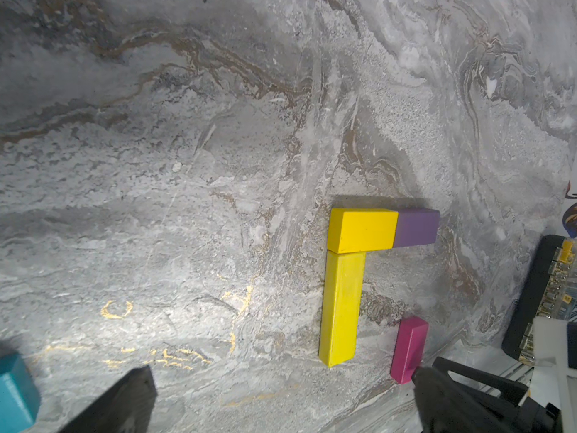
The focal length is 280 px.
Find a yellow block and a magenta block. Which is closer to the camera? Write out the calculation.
Yellow block: pixel (344, 265), depth: about 20.9 cm
Magenta block: pixel (413, 329), depth: about 27.9 cm
Comparison: 20.9 < 27.9
Answer: yellow block
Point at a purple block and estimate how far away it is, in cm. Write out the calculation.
Position in the image: (419, 222)
Opposite edges: (416, 209), (416, 245)
Span in pixels = 245 - 209 = 36 px
Physical span: about 3.0 cm
Depth = focal length * physical span / span in pixels = 280 * 3.0 / 36 = 23.3 cm
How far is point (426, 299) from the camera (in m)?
0.30
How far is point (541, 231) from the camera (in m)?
0.43
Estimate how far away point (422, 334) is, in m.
0.29
